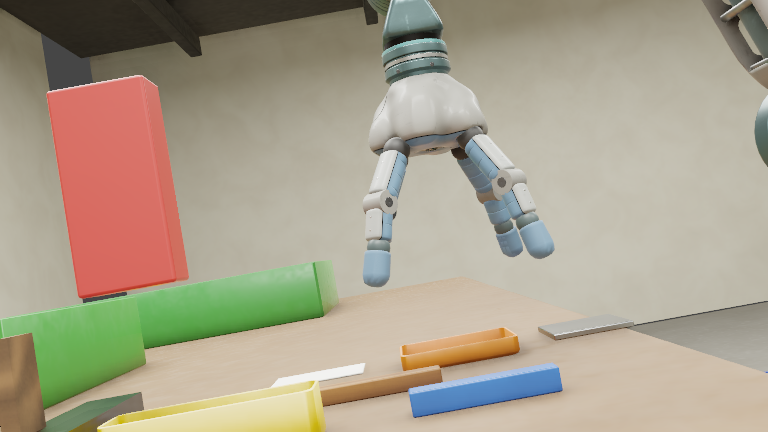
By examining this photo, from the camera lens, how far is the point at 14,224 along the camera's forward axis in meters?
4.50

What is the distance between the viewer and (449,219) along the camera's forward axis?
6144mm

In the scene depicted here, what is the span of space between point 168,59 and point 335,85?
1.49 metres

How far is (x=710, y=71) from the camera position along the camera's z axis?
6.18 m

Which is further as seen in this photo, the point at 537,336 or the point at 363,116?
the point at 363,116

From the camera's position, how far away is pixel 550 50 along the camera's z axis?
6.21 meters

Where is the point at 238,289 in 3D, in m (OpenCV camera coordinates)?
(-0.414, 0.209, 2.021)

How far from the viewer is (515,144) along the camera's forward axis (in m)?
6.17

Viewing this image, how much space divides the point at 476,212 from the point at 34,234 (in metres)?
3.43

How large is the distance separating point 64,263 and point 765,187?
18.701 ft

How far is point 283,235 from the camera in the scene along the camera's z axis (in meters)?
6.16

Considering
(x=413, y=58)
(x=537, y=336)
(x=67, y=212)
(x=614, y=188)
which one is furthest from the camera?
(x=614, y=188)

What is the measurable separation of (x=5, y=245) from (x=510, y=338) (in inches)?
169.30

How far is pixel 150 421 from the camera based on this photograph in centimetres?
57.2

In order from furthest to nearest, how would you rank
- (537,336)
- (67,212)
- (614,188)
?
(614,188)
(537,336)
(67,212)

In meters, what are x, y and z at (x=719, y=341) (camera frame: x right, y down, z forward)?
(2.236, 0.837, 4.737)

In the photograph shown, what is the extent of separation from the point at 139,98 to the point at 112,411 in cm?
28.2

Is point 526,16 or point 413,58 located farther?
point 526,16

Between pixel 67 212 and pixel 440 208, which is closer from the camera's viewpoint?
pixel 67 212

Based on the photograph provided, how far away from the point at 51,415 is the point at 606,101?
229.85 inches

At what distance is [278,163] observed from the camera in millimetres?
6189

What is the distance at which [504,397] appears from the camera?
604mm

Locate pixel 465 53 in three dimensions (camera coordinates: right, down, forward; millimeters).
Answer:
(713, -1422, 6220)
